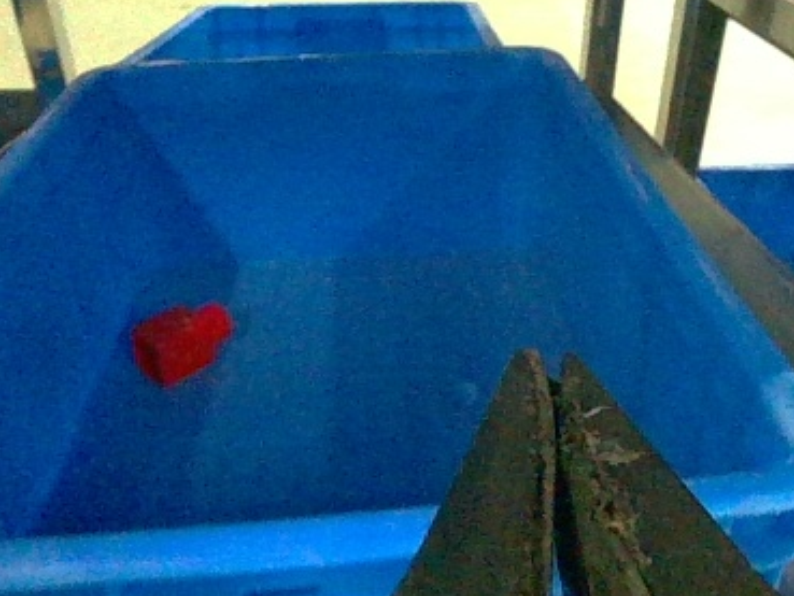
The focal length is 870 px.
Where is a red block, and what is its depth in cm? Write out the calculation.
Location: (183, 341)
Endpoints: (135, 365), (232, 317)
Span in pixels = √((232 − 135)² + (365 − 317)²) = 108 px
Actual span ≈ 6.4 cm
Distance from the camera = focal length × actual span / span in pixels = 870 × 6.4 / 108 = 51.6 cm
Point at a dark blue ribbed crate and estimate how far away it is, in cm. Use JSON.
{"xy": [683, 315], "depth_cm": 34.4}
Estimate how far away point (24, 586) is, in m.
0.209
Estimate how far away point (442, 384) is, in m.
0.538
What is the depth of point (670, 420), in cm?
36.2
